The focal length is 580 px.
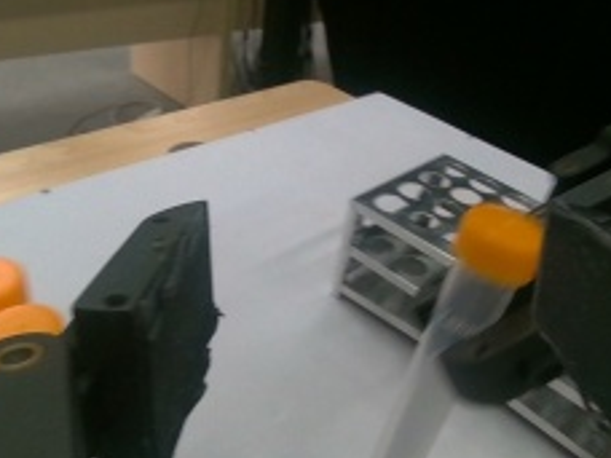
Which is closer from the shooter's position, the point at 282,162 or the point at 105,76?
the point at 282,162

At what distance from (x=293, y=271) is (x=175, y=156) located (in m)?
0.169

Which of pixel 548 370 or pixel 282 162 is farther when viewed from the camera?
pixel 282 162

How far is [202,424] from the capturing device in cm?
28.2

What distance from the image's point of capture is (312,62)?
1653 millimetres

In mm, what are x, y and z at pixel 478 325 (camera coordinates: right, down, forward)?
(44, 24, 146)

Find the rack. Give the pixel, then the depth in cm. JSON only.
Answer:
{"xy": [419, 218], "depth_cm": 32.4}

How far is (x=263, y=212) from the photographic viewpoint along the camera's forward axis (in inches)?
17.34

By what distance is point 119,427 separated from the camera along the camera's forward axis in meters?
0.075

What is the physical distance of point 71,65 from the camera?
234.1cm

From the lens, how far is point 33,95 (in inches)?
82.14

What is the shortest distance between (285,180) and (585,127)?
33.22 inches

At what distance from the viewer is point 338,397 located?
1.005ft

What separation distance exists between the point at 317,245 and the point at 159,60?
6.195ft

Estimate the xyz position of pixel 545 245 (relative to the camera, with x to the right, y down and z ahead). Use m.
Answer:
(0.041, 0.003, 0.098)

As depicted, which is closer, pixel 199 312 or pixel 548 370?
pixel 199 312

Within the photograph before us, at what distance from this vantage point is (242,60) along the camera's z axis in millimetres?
1914

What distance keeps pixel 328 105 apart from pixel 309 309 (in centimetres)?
37.0
